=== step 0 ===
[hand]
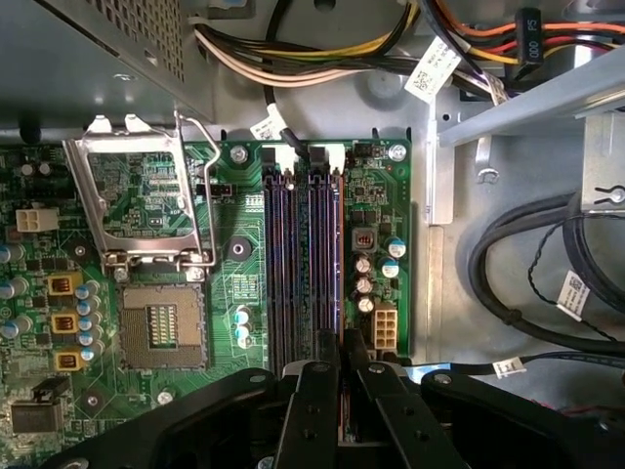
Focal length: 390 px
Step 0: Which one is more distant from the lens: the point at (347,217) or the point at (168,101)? point at (347,217)
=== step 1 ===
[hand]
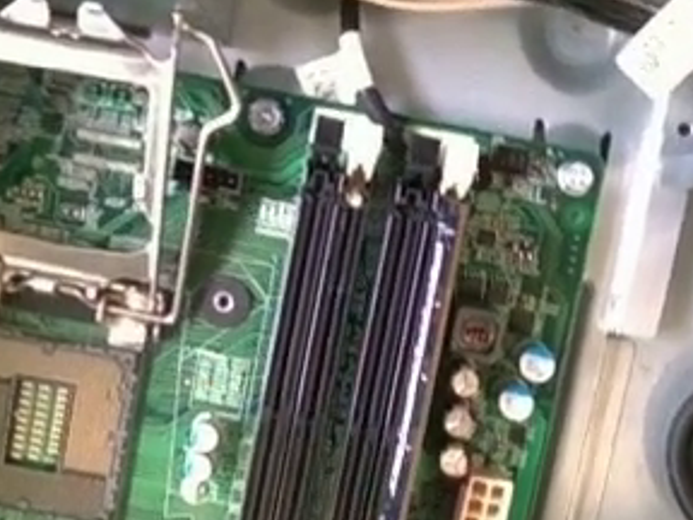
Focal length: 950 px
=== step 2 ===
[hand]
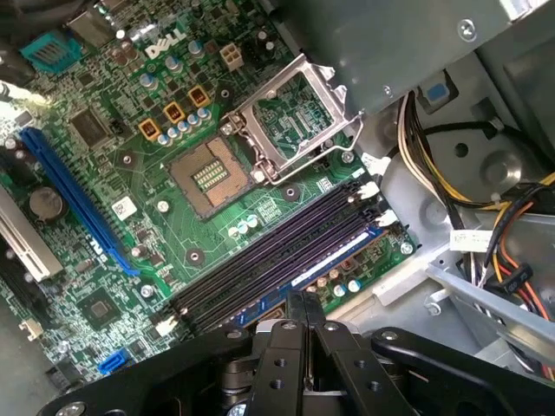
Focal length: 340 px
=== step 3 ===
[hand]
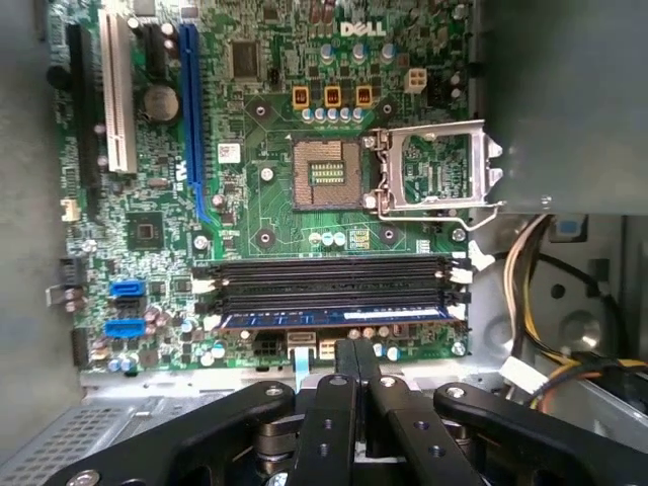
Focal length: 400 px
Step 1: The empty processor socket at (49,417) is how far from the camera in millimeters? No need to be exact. 221
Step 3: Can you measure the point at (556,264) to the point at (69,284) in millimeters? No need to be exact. 301
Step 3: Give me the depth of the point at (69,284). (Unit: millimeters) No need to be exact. 231
